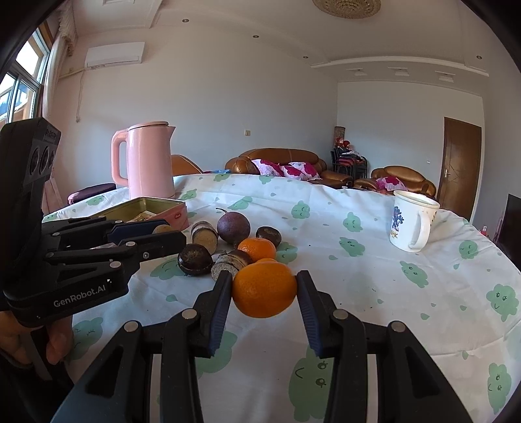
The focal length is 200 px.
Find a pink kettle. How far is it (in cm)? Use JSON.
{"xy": [149, 163], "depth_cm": 44.7}
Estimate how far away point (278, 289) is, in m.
0.106
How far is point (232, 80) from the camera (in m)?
2.446
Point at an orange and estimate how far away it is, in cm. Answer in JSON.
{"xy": [263, 287], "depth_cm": 10.6}
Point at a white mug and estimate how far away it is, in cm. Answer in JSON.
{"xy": [415, 210], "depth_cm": 26.4}
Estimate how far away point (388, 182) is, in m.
2.881
